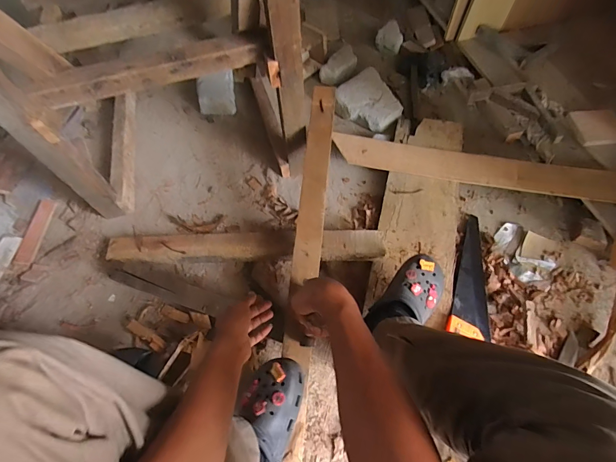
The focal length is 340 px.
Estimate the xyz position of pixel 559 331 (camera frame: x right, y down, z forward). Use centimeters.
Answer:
(55.2, 22.2, 75.5)

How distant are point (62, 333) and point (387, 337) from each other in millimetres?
741

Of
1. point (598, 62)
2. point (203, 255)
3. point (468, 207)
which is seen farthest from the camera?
point (598, 62)

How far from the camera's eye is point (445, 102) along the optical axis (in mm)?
1110

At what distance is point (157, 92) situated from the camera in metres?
1.20

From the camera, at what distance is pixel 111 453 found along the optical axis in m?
0.31

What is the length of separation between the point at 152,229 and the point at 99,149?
15.01 inches

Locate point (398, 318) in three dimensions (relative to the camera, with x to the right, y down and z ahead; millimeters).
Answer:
(159, 154, 606)

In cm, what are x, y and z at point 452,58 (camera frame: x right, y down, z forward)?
(50.6, -60.3, 120.4)

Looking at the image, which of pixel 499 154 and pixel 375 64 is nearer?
pixel 499 154

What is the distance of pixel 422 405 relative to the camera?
411 millimetres

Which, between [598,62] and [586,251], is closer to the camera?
[586,251]

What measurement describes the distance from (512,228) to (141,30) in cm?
102.2

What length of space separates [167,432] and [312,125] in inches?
26.77

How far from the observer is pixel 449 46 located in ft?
3.98

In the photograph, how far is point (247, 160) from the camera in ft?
3.38

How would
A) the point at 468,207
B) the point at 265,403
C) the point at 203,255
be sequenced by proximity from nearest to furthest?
the point at 265,403 < the point at 203,255 < the point at 468,207

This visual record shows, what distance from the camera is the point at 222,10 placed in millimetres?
813

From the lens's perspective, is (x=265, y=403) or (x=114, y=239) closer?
(x=265, y=403)

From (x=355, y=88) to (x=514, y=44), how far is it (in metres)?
0.55

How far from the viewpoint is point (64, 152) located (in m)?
0.73

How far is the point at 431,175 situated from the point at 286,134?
15.71 inches

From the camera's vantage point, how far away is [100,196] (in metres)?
0.86
